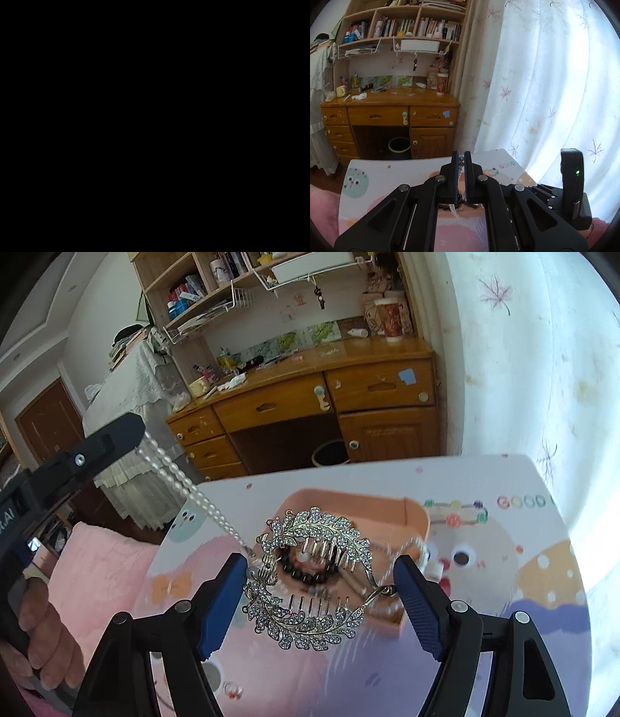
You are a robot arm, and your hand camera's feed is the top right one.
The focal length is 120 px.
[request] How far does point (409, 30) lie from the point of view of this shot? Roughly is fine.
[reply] 71 centimeters.
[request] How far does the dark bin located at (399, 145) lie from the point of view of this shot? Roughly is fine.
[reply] 107 centimeters.
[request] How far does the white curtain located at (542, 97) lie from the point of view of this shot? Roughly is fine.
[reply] 33 centimeters.
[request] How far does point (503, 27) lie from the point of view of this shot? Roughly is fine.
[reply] 38 centimeters.
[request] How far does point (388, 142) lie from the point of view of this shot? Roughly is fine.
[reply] 114 centimeters.
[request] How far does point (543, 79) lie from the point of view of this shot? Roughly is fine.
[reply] 32 centimeters.
